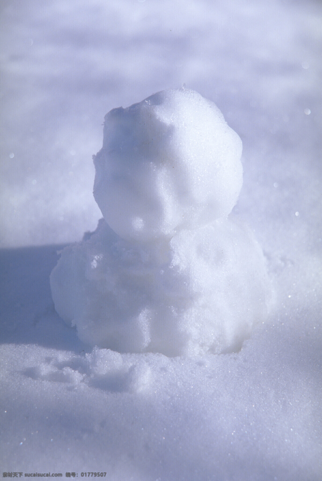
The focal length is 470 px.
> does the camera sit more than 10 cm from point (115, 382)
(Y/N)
Y
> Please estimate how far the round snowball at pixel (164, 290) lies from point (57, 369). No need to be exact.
8 cm
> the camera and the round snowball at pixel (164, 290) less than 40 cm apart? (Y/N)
Y
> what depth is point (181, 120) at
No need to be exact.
29 cm
